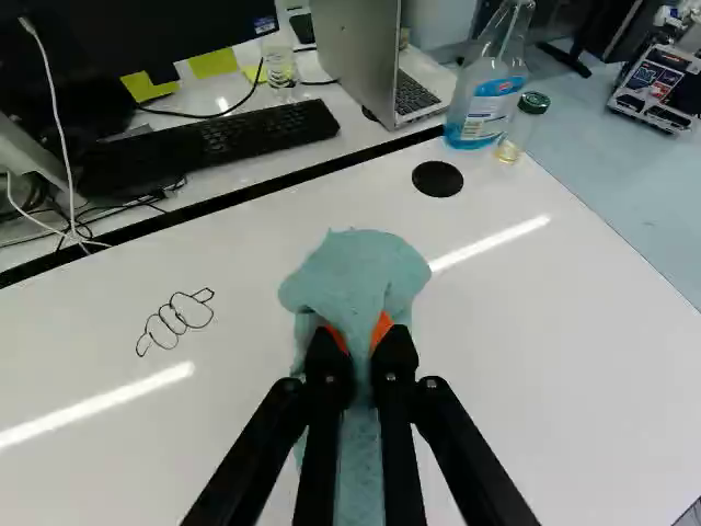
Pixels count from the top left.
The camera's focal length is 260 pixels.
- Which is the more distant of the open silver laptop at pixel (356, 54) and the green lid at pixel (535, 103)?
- the open silver laptop
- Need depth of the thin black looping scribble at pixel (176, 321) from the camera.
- around 34.0 cm
